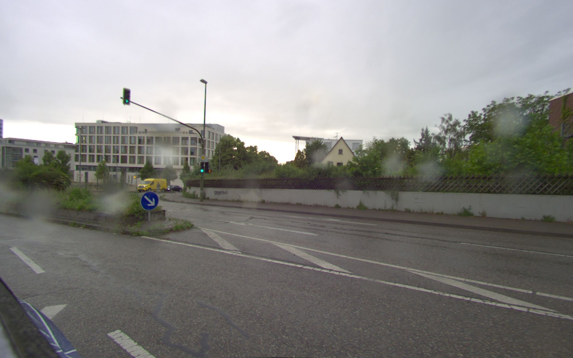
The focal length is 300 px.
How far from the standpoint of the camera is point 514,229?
30.6 ft

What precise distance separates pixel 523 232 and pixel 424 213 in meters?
4.44

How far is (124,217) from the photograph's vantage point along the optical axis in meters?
9.21

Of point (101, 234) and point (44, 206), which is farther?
point (44, 206)

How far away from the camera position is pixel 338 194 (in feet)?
54.0

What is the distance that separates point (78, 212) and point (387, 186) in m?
13.3

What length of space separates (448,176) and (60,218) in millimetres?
16494

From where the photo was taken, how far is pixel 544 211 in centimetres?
1064

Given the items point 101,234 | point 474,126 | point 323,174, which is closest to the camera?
point 101,234

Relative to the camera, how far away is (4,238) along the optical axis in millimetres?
8117

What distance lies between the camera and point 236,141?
201 ft

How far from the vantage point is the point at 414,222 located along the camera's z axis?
11.3m

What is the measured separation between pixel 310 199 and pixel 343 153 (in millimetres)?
40603

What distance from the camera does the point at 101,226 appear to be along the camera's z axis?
9316mm

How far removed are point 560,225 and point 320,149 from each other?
220 ft

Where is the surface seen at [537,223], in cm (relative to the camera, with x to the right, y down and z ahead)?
(900, 158, 1049)

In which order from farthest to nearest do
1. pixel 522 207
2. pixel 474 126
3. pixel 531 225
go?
pixel 474 126 > pixel 522 207 > pixel 531 225

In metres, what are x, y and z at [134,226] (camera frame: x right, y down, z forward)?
(-4.56, 1.46, 9.21)

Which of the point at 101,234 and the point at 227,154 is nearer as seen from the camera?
the point at 101,234

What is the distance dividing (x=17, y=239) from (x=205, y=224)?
512cm

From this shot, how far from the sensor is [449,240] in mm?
12546

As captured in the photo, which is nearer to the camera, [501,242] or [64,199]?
[501,242]

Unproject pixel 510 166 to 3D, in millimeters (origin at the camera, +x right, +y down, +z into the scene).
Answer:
(9265, -448, 12090)
